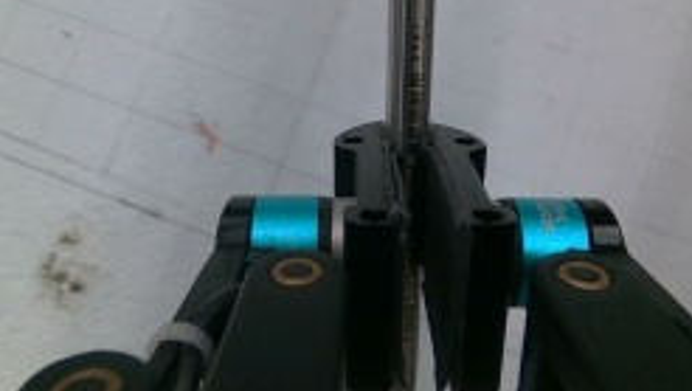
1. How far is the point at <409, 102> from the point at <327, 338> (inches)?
roughly 2.0in
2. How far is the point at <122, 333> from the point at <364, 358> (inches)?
roughly 4.3in
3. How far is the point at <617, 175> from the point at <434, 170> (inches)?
roughly 3.7in
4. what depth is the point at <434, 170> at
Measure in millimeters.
roughly 93mm
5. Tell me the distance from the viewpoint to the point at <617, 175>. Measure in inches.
roughly 6.5in
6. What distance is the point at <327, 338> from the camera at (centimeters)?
roughly 6.0cm
